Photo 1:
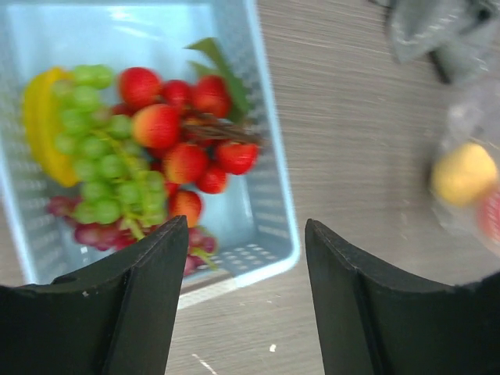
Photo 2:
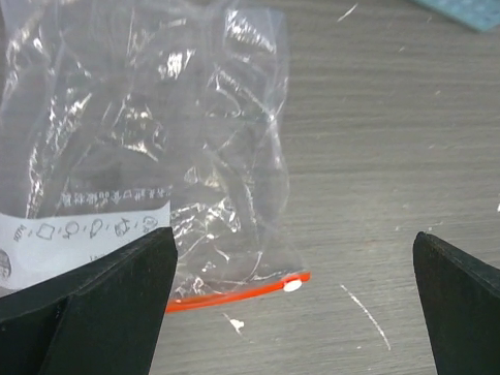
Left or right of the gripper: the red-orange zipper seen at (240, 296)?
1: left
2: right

1

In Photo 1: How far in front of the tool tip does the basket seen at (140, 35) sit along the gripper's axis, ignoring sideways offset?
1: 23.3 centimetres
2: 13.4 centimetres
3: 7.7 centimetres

1

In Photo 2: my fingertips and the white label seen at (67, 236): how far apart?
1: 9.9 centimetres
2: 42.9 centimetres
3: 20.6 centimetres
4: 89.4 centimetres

3

